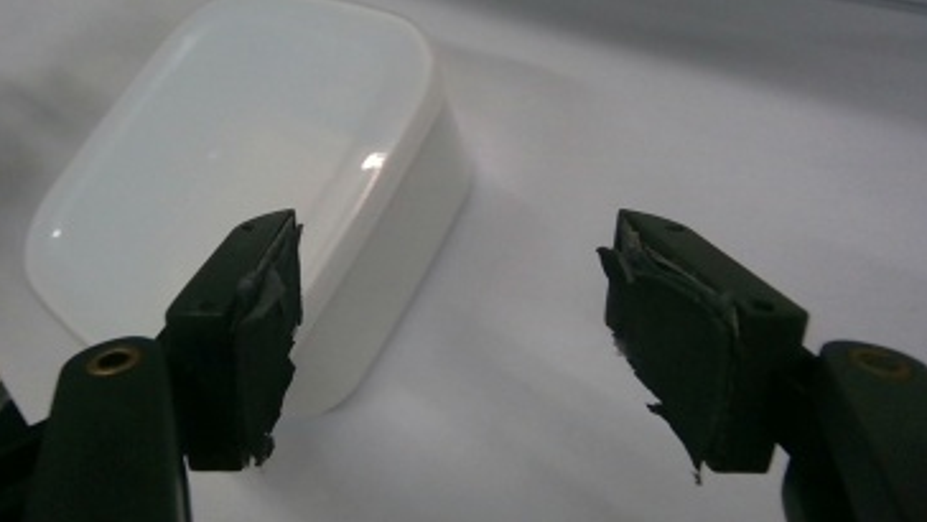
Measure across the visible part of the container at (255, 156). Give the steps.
True span ≈ 12.0 cm
Edges: (113, 105), (421, 281)
Span in the image = √((421 − 113)² + (281 − 105)²) = 355 px
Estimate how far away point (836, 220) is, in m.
0.155
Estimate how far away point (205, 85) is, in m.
0.176
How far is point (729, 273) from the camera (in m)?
0.077
